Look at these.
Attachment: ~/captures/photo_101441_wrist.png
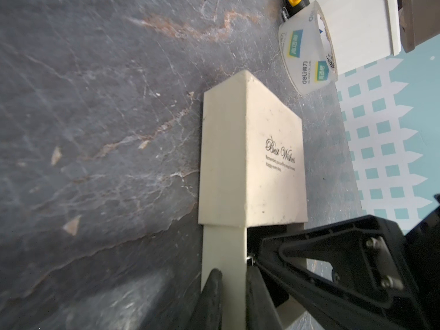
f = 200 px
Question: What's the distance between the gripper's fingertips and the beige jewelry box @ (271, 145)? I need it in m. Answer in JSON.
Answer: {"value_m": 0.075}

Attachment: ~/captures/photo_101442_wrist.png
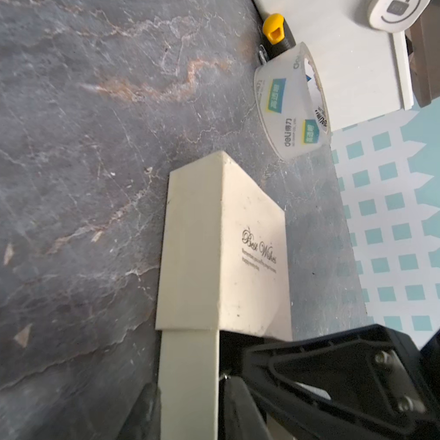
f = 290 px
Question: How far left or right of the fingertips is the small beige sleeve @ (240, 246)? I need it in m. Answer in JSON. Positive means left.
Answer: {"left_m": -0.024}

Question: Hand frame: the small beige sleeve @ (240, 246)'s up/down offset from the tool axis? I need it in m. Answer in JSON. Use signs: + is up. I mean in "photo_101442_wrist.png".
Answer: {"up_m": 0.020}

